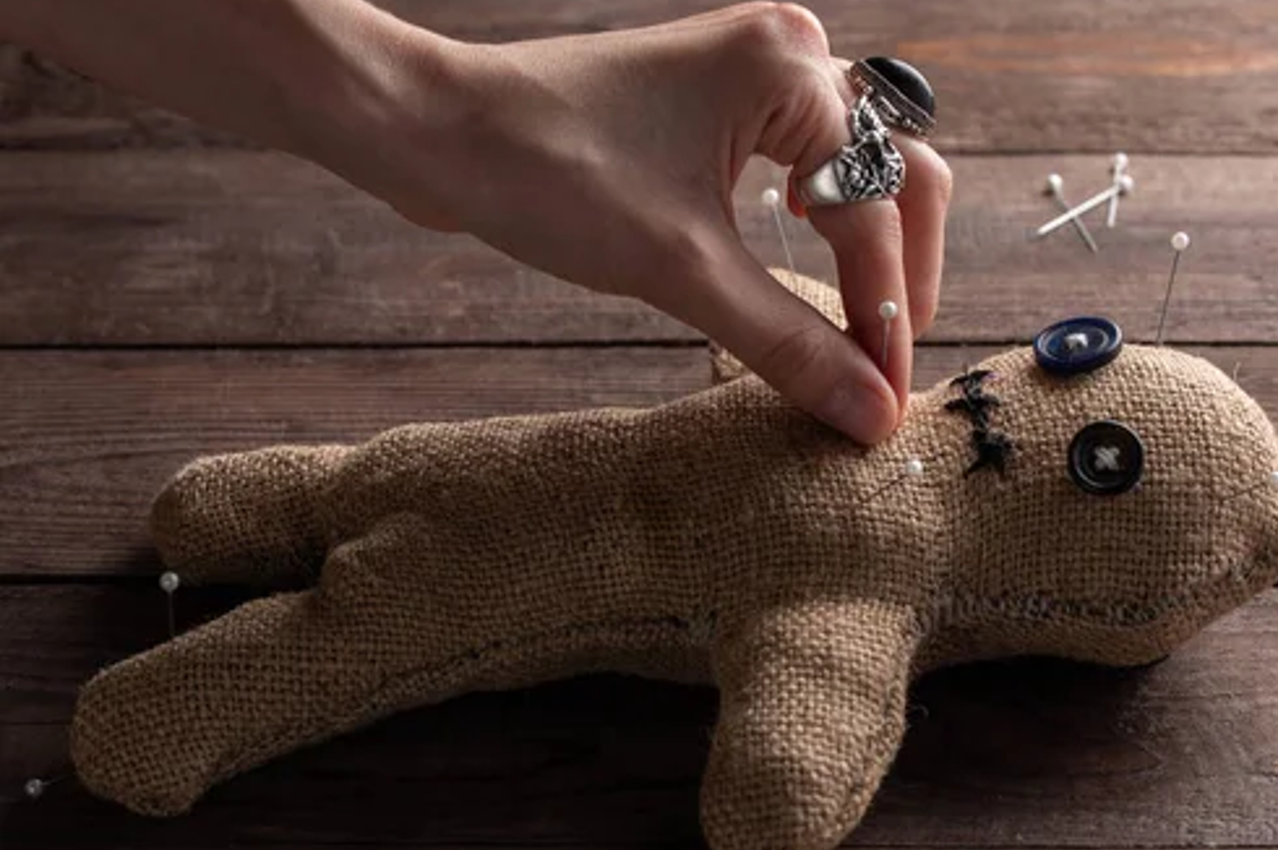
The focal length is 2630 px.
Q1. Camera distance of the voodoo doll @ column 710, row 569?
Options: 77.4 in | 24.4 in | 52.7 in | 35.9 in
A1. 24.4 in

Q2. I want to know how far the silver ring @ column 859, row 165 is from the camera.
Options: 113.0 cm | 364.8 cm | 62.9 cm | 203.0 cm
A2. 62.9 cm

